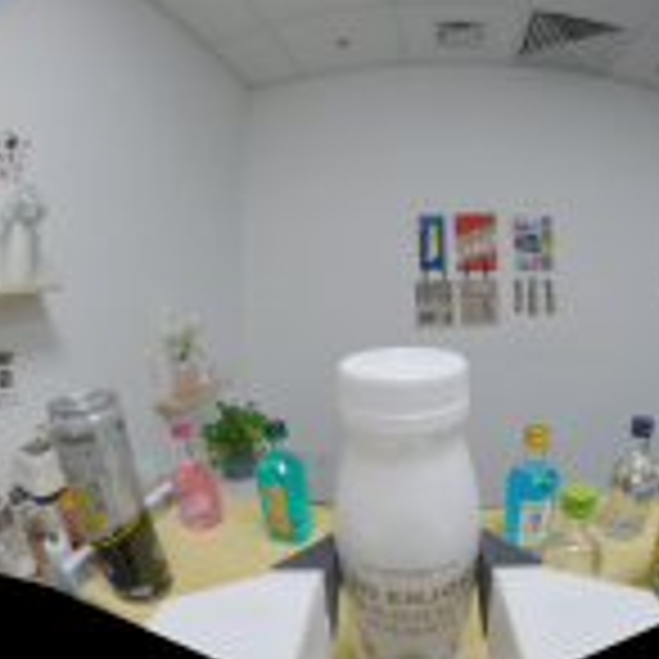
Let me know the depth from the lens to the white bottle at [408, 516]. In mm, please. 90 millimeters
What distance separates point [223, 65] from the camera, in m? 1.728 meters
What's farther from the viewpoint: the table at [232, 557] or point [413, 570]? the table at [232, 557]
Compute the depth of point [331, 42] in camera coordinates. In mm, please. 1625 millimeters
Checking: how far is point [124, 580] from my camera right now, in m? 0.194 meters
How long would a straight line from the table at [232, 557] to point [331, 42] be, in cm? 213.2 centimeters
